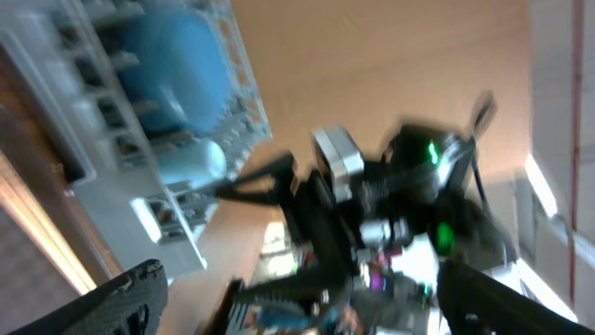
**What distance is the spot at pixel (346, 57) from the camera at? (in centimetres)**
about 78.0cm

**Distance of the spot at pixel (392, 243) from camera < 50cm?**
yep

**Which is further into the scene, the spot at pixel (99, 210) or the spot at pixel (537, 136)?**
the spot at pixel (537, 136)

**Estimate the real-world distance between the spot at pixel (392, 243) and the spot at pixel (346, 57). (in centimetres)**
about 61.7cm

**Can you tell how far the spot at pixel (300, 212) is from the camera? (in centimetres)**
about 28.3cm

